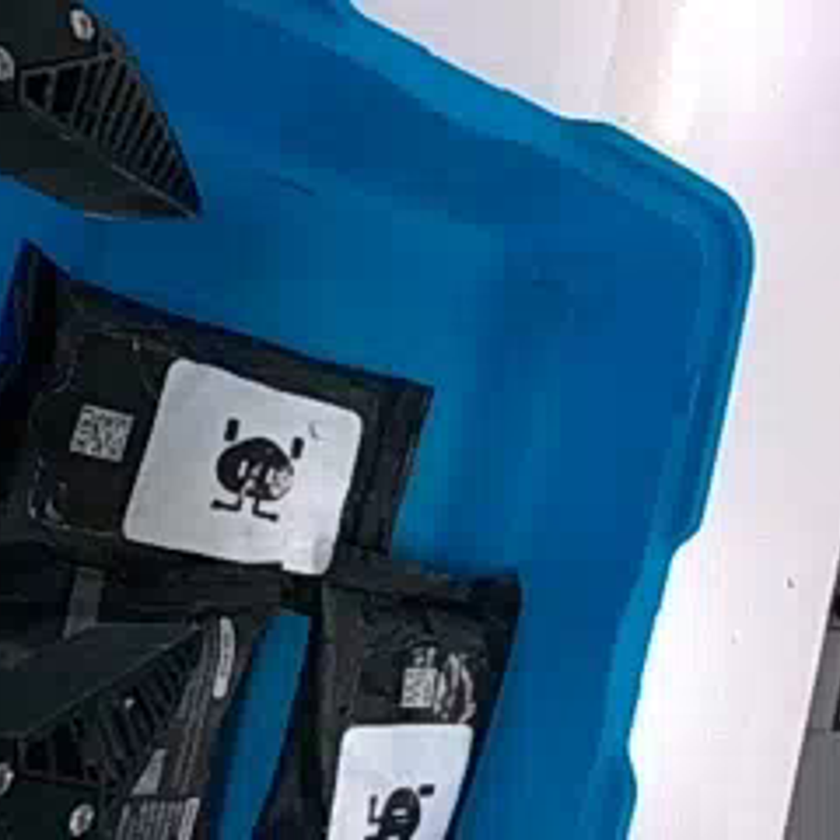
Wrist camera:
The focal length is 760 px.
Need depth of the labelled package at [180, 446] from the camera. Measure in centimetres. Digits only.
23.5
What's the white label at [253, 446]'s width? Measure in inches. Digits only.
2.5
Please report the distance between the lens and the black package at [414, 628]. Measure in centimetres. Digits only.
26.5
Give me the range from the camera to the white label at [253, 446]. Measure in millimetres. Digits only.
247
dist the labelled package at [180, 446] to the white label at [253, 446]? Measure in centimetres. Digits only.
2.3
